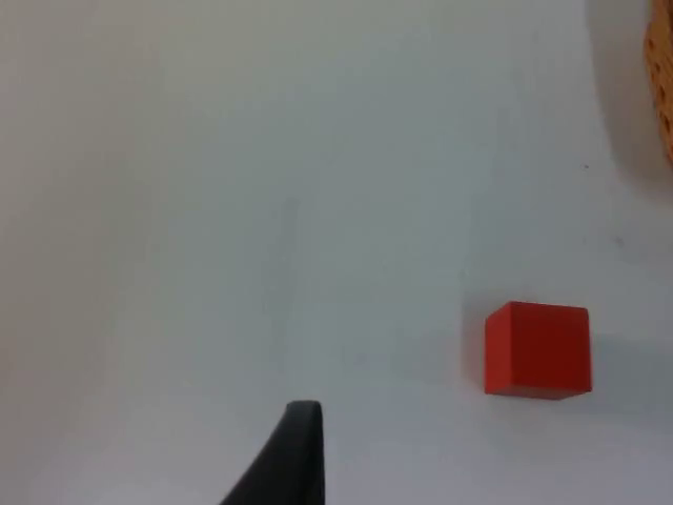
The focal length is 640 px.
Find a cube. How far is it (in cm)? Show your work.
Position in the image: (536, 349)
Endpoints: (483, 350), (590, 350)
Apparent size = 590 - 483 = 107 px
Actual size ≈ 6.7 cm
Distance from the camera = focal length * actual size / apparent size = 640 * 6.7 / 107 = 40.1 cm
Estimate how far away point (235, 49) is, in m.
0.475
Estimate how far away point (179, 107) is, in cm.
45.3
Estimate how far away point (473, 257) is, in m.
0.437
